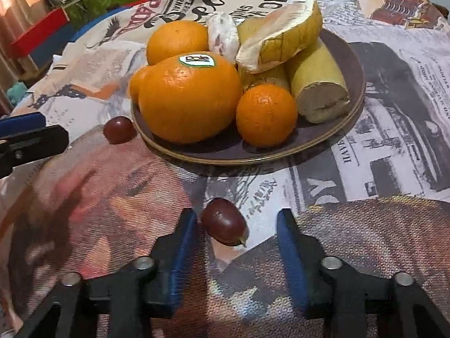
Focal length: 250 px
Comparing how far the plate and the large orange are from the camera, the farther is the plate.
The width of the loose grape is 27 millimetres.
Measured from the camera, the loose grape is 119 millimetres away.
